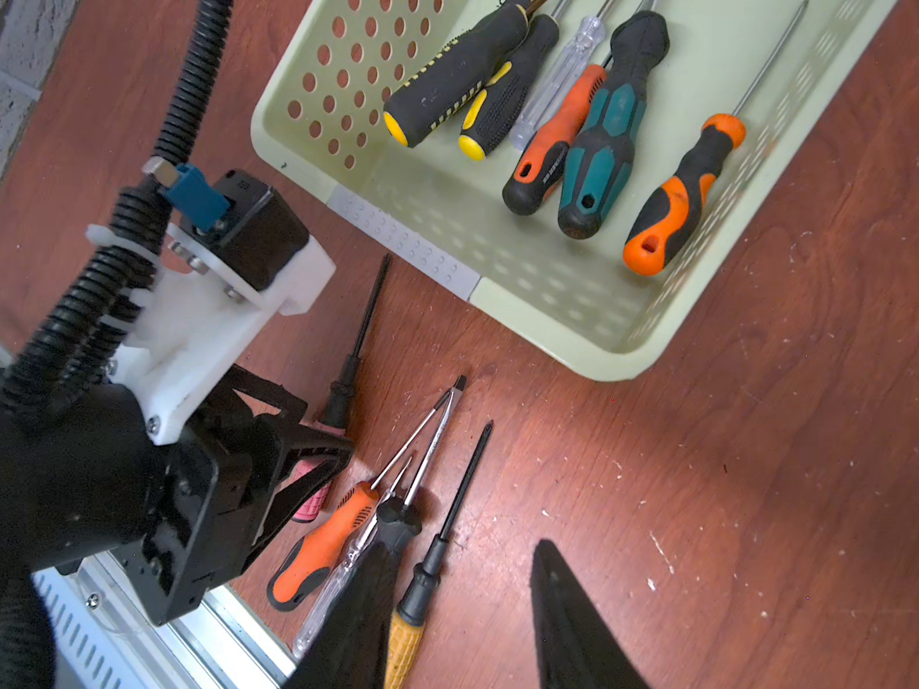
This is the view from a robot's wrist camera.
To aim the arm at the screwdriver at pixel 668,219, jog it 3.6 inches to the right and 2.2 inches up.
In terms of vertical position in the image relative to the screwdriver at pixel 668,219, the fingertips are further down.
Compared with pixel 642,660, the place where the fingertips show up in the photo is higher.
